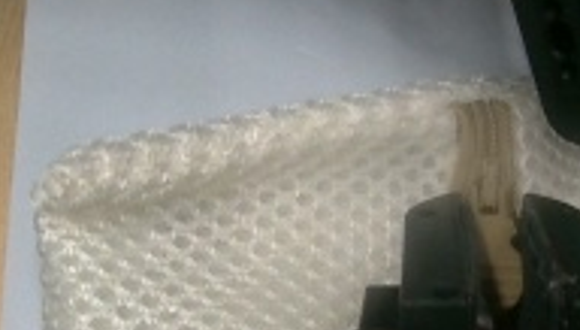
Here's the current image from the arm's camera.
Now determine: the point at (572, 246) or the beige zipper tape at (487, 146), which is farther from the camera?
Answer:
The beige zipper tape at (487, 146)
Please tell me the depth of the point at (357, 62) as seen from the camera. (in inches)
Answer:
5.4in
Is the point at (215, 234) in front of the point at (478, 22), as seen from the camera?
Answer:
Yes
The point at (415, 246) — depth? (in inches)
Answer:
3.3in
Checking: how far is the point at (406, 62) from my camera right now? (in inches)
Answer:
5.3in
